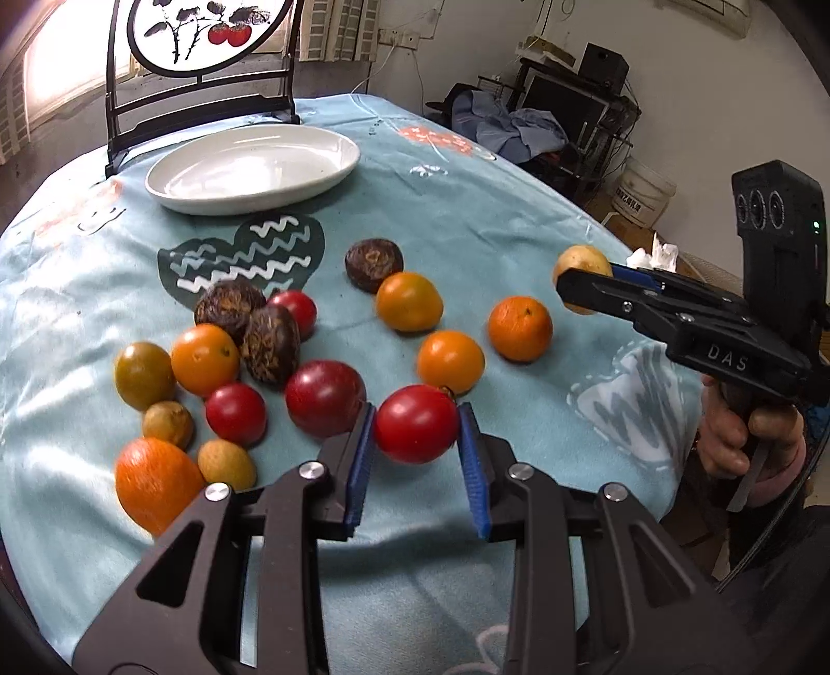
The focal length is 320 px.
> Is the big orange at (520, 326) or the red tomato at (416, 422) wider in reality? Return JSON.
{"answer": "big orange"}
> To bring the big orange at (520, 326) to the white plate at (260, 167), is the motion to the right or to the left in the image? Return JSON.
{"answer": "left"}
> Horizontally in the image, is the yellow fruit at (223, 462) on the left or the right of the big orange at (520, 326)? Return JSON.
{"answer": "left"}
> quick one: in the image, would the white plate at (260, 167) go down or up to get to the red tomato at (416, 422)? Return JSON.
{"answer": "down"}
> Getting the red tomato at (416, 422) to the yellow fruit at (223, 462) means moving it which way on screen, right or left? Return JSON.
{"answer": "left"}
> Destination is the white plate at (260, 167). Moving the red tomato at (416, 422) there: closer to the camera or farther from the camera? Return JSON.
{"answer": "farther"}
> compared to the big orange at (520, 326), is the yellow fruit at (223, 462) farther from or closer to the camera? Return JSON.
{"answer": "closer"}
